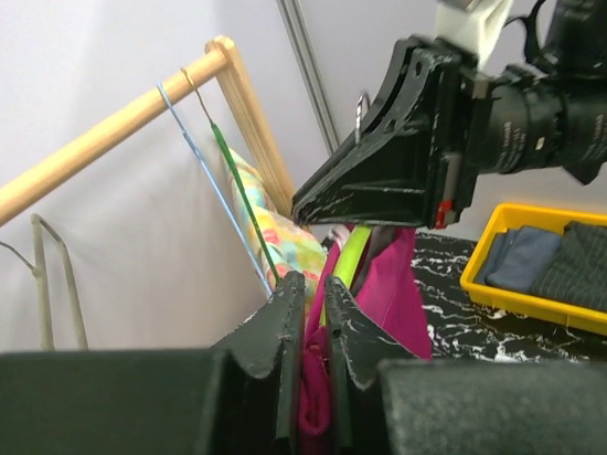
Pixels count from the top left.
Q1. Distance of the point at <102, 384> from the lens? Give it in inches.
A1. around 1.3in

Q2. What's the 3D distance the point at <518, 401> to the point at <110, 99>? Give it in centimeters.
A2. around 71.6cm

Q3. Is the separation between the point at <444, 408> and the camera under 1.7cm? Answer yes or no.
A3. no

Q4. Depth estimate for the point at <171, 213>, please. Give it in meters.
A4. around 0.752m

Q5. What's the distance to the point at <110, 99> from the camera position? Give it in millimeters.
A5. around 648mm

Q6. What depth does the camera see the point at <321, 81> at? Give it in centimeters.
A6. around 96.7cm

